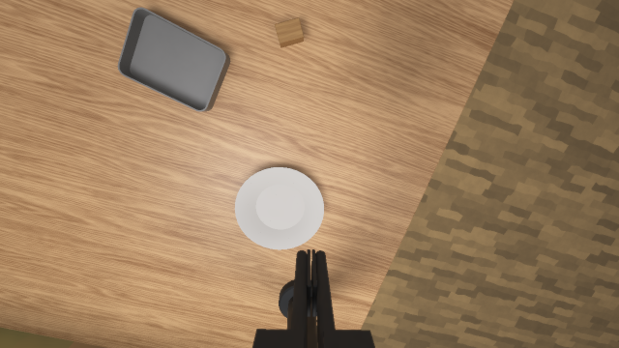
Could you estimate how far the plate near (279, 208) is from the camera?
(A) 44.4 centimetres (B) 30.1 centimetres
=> A
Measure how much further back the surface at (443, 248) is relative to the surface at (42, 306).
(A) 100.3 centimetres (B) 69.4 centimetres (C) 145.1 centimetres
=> A
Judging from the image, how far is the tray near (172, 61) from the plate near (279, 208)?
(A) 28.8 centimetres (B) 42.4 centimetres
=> A
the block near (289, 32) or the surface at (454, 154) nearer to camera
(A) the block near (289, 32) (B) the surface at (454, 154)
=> A
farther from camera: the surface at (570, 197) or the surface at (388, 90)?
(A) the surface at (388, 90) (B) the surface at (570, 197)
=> B
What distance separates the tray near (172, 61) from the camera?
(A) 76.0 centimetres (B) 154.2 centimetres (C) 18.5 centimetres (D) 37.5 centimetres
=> D
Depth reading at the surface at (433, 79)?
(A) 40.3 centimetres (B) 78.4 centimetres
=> A
